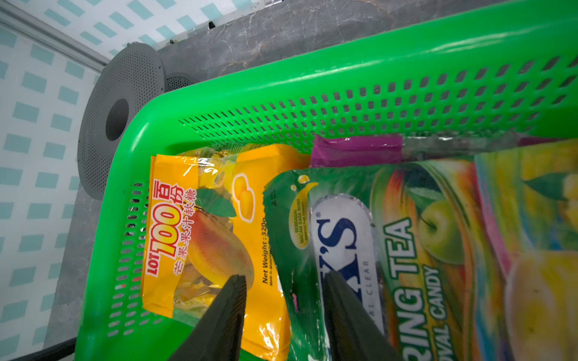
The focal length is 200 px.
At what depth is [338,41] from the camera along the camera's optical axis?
220 mm

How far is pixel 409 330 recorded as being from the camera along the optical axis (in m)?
0.09

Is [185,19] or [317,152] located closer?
[317,152]

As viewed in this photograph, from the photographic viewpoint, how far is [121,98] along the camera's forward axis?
27.7cm

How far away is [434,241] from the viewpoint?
90 mm

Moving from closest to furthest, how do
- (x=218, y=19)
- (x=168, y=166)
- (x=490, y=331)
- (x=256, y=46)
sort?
(x=490, y=331) < (x=168, y=166) < (x=256, y=46) < (x=218, y=19)

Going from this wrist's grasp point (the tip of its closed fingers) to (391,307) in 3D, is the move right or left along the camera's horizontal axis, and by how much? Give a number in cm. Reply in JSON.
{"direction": "right", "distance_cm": 4.8}

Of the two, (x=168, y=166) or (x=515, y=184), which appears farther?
(x=168, y=166)

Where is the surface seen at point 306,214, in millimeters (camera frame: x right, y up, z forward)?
(12, -21, 116)

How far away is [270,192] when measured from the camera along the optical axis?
12.6cm

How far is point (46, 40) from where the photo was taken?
42.3cm

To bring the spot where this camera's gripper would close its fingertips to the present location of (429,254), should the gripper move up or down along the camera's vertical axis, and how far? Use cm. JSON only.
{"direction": "up", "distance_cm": 1.8}

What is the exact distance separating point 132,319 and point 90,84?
0.57m

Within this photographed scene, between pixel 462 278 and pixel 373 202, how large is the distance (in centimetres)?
4.4

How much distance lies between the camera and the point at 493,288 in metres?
0.08

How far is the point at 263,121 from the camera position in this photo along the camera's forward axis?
156 mm

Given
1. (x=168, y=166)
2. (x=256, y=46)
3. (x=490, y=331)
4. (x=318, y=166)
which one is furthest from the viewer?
(x=256, y=46)

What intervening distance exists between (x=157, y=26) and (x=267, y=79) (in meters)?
0.41

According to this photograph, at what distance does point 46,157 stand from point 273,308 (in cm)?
60.6

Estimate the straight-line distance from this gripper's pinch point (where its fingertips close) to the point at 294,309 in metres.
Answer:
0.03

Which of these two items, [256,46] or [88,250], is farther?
[88,250]

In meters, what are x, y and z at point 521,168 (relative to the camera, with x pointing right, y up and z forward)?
(0.095, 0.003, 0.081)

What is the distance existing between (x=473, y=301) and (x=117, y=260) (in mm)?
255

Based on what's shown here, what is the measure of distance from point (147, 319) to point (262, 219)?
16.8cm

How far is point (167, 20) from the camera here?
37.3 cm

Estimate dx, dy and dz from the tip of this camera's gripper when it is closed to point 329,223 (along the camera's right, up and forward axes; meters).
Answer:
(0.024, 0.026, 0.015)

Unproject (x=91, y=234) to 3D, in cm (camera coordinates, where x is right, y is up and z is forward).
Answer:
(-36.6, -10.4, 38.1)
